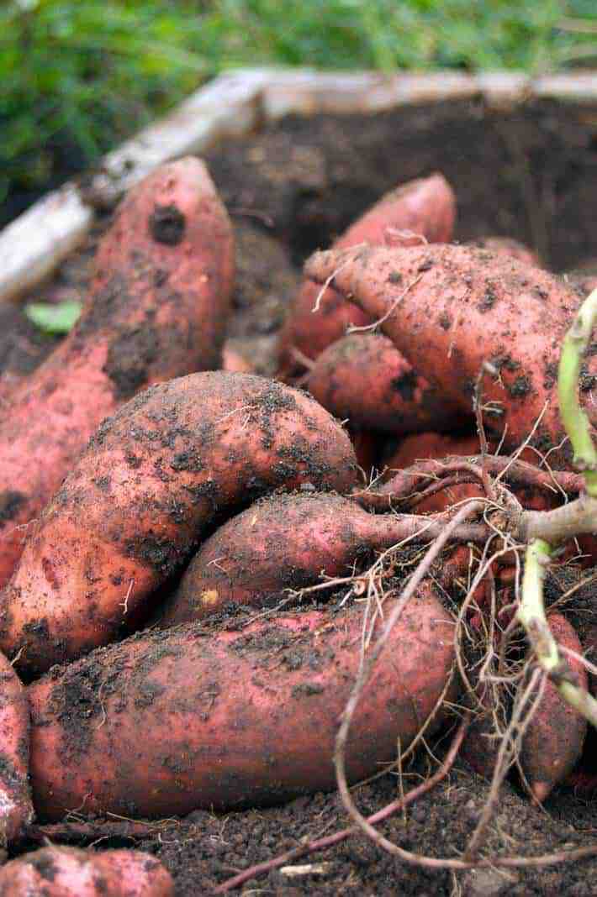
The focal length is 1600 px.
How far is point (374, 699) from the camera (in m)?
0.640
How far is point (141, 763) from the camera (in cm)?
65.5
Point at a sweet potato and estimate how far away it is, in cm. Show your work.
Position in the image: (229, 710)
Edges: (32, 756), (452, 659)
Apparent size = √((452 - 32)² + (756 - 659)²) = 431 px
Real size ≈ 17.6 cm
Distance from the camera = focal length · real size / apparent size = 1600 · 17.6 / 431 = 65.3 cm
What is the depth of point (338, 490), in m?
0.714
